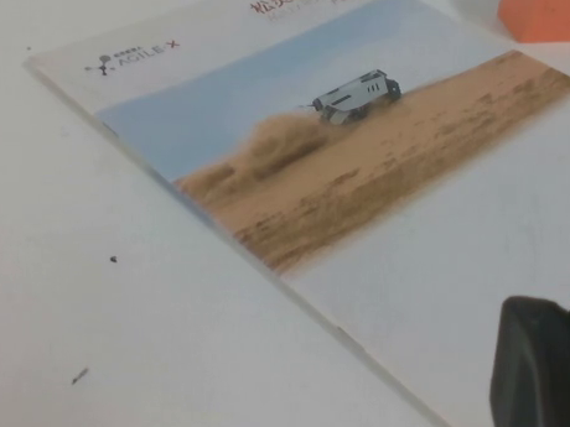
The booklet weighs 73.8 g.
Compute the depth of pixel (558, 244) in camera coordinates. Answer in mm.
316 millimetres

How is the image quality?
The image is brightly lit but somewhat soft and blurry.

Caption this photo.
A printed booklet showing a vehicle kicking up sand lies on a white surface.

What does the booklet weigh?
73.8 g

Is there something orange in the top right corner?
Yes, there is.

Which has more distance from the camera: pixel (205, 267) or the brochure at (355, 154)?
the brochure at (355, 154)

